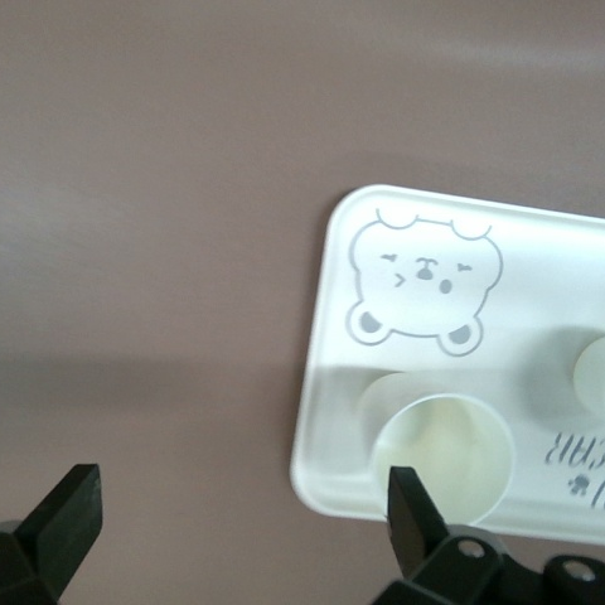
Counting only the direction the gripper points, the tray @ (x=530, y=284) is ahead of the jaw tips by 0.170 metres.
Counting only the direction the gripper points, the cup @ (x=424, y=425) is ahead of the jaw tips by 0.167 metres.
The vertical component of the tray's offset from the gripper axis, in the wrist image, is 0.064 metres up.
To center on the tray, the arm must translate right.
Compared with the fingertips, the cup @ (x=424, y=425) sits off to the side by 0.112 metres to the right.
